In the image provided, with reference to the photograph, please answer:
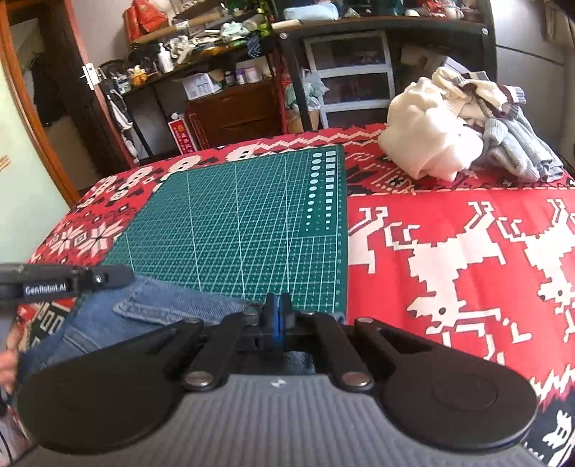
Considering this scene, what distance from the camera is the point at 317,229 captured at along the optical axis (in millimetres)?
244

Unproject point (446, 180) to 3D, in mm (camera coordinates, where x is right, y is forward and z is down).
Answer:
(176, 233, -58)

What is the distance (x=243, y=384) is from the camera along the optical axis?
0.175ft

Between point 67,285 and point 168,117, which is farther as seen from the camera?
point 168,117

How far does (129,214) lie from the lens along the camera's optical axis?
1.272ft

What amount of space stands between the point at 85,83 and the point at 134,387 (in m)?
1.98

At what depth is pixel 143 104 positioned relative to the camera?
177.8 centimetres

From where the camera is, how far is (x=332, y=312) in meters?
0.17

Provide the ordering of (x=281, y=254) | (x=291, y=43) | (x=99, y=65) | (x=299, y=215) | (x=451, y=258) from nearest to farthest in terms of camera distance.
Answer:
(x=451, y=258) → (x=281, y=254) → (x=299, y=215) → (x=291, y=43) → (x=99, y=65)

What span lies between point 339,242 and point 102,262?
298 millimetres

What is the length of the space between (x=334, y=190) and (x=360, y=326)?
8.56 inches

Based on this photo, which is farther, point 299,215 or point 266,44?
point 266,44

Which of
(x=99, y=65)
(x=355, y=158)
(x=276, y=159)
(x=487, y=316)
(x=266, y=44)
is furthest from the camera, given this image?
(x=99, y=65)

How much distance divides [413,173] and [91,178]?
3.07 meters

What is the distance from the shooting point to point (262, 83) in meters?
1.24

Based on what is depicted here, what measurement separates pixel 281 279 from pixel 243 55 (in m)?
1.52

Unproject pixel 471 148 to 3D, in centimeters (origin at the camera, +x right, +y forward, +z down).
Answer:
(20.1, 21.1, -9.0)

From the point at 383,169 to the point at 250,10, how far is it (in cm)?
148.9

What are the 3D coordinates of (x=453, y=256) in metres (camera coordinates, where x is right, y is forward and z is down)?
(0.141, 0.179, 0.016)

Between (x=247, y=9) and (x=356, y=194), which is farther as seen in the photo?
(x=247, y=9)

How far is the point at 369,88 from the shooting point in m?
1.31

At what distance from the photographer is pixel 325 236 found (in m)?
0.23

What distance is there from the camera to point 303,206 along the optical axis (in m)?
0.28
